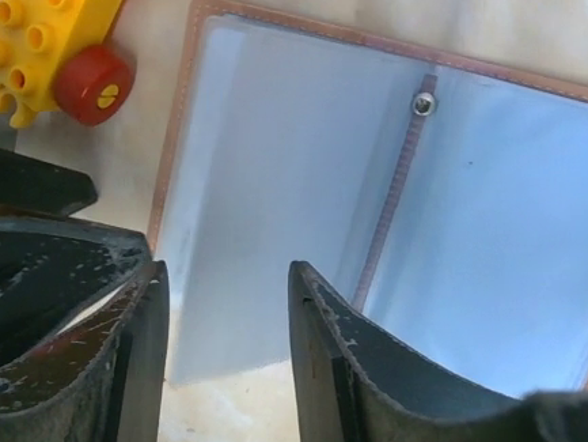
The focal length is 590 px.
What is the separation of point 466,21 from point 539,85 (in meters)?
0.03

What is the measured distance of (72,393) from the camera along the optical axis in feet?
0.22

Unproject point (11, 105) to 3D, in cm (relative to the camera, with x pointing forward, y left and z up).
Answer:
(20.9, 10.6, 4.3)

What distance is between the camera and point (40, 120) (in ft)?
0.75

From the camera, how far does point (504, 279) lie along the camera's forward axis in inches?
7.10

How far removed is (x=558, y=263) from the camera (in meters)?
0.17

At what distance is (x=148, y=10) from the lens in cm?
20.2

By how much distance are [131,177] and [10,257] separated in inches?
2.90

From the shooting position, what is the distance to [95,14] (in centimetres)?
18.7

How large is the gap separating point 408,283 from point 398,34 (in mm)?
77

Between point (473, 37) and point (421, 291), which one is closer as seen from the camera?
point (473, 37)

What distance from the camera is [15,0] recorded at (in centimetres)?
18.4

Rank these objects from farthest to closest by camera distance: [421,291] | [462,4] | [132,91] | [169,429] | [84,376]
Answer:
[169,429] > [132,91] > [421,291] > [462,4] > [84,376]

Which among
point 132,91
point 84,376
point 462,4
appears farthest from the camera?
point 132,91

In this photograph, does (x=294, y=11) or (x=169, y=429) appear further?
(x=169, y=429)

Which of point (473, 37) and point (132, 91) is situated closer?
point (473, 37)

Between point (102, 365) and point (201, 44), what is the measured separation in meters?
0.14

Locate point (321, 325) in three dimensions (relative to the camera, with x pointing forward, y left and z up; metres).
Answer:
(0.101, -0.004, -0.018)

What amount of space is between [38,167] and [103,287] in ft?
0.18

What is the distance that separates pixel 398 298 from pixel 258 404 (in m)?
0.07

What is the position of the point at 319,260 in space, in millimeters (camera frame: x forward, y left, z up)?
(187, -8, -12)

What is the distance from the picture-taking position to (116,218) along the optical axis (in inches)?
8.86

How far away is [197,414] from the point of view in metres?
0.23
